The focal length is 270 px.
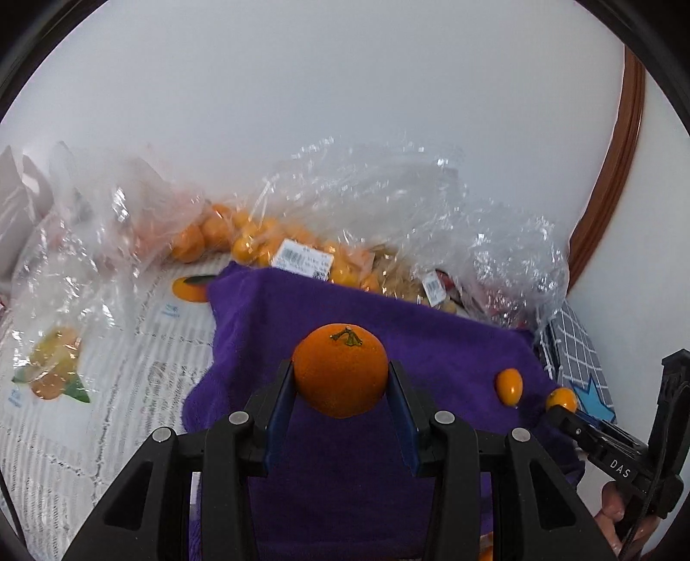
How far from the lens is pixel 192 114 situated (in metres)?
0.234

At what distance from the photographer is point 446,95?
0.875ft

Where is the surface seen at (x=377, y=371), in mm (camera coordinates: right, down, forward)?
(15, 30, 105)

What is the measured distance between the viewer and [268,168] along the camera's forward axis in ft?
0.993

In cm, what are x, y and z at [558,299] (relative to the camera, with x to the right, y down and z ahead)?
(31.7, 0.1, 28.8)

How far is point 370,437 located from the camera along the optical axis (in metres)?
0.168

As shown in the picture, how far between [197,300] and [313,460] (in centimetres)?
16.3

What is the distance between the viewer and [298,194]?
280 millimetres

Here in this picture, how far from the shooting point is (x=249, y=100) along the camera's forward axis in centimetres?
24.2

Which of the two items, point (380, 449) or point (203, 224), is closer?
point (380, 449)

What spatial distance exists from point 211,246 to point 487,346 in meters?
0.337

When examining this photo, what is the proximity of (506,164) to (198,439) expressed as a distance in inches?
20.10

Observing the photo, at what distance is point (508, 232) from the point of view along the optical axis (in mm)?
289

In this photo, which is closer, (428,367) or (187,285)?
(187,285)

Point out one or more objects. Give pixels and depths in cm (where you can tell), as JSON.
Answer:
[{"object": "green stem", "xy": [350, 337], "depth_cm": 10.8}, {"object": "fruit-print tablecloth", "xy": [108, 345]}, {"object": "purple towel", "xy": [431, 367], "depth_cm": 24.3}]

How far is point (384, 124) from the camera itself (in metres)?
0.292

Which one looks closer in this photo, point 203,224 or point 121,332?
point 121,332

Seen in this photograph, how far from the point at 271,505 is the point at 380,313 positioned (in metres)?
0.186
